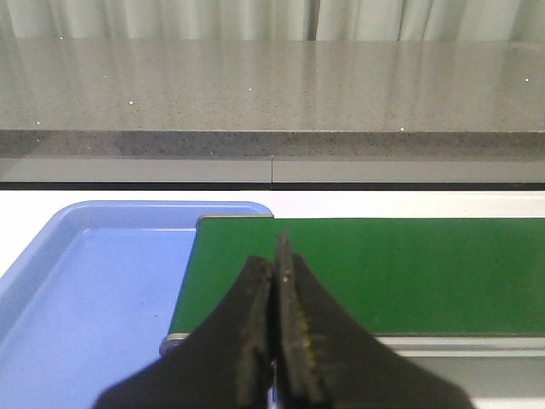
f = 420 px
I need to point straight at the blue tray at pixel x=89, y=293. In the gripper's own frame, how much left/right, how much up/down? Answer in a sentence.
You'd move 180mm to the left and 176mm down.
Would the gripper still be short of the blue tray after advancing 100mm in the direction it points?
yes
